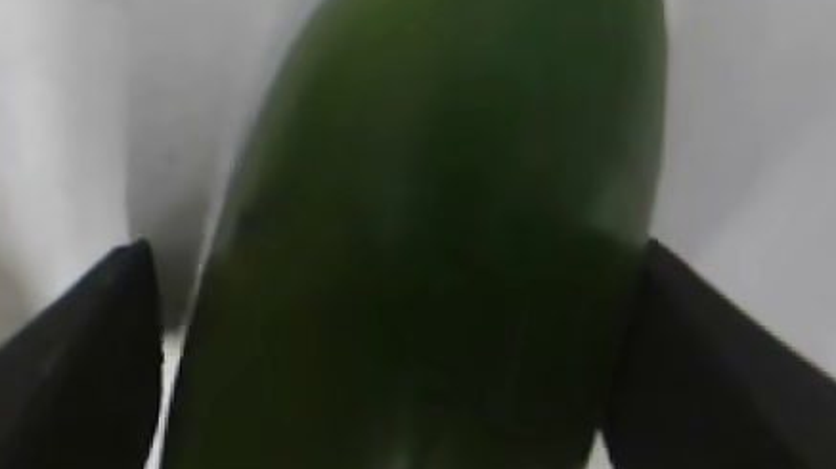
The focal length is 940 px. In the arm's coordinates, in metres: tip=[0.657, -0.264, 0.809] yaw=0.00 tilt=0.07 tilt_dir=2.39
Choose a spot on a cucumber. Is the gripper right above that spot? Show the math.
Cucumber: pixel (431, 259)
Spot straight below the gripper: (377, 304)
Gap right in the image ~ 0.006 m
Gap up in the image ~ 0.018 m
Image right, in the arm's axes = (cos(yaw), sin(yaw)) = (cos(0.00), sin(0.00)) = (1.000, 0.000)
Image up, in the arm's axes = (-sin(yaw), cos(yaw)) = (0.000, 1.000)
Move = gap right * image right + gap up * image up = 0.006 * (1.000, 0.000) + 0.018 * (0.000, 1.000) = (0.006, 0.018) m
Goal = tip + move = (0.657, -0.264) + (0.006, 0.018) = (0.663, -0.246) m
Distance to move = sqrt(0.006**2 + 0.018**2) = 0.019 m
Lined up (within 0.02 m)? 0.019 < 0.02, so yes
